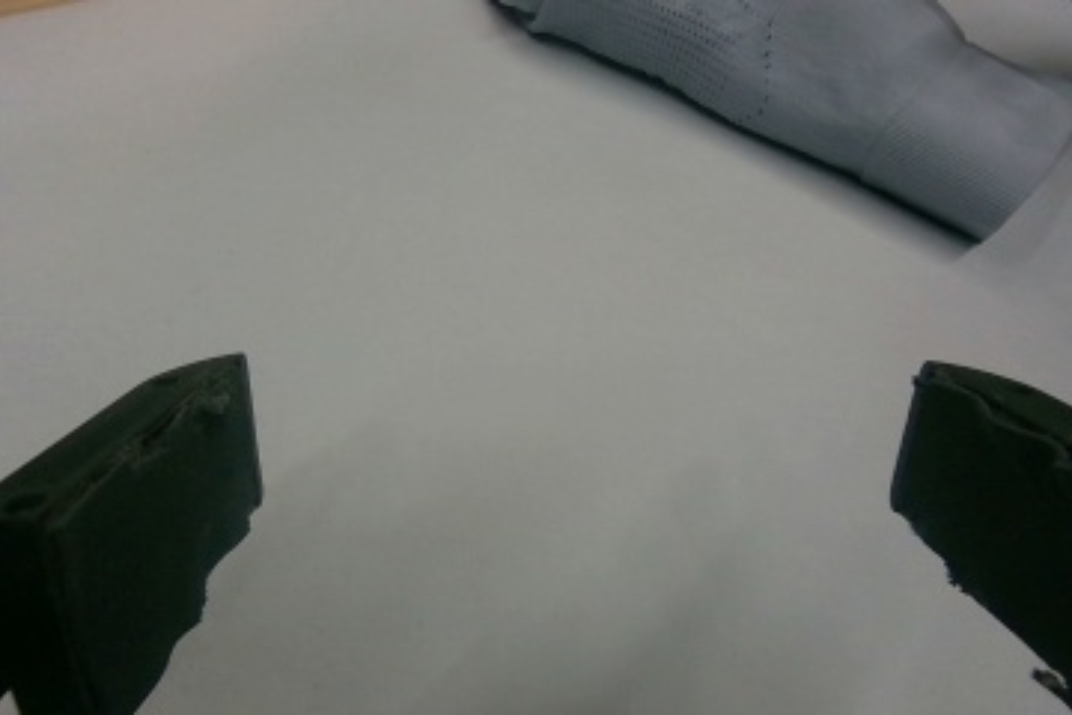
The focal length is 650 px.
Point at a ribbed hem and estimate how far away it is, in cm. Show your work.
Location: (969, 147)
Edge pixels: (931, 213), (1012, 70)
Size in the image = √((1012 − 931)² + (213 − 70)²) = 164 px
Actual size ≈ 6.2 cm
Distance = focal length × actual size ÷ size in the image = 650 × 6.2 ÷ 164 = 24.6 cm
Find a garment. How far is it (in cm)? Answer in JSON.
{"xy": [856, 78], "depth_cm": 25.9}
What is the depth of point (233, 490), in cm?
8.1
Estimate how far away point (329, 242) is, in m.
0.219
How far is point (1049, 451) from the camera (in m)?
0.066
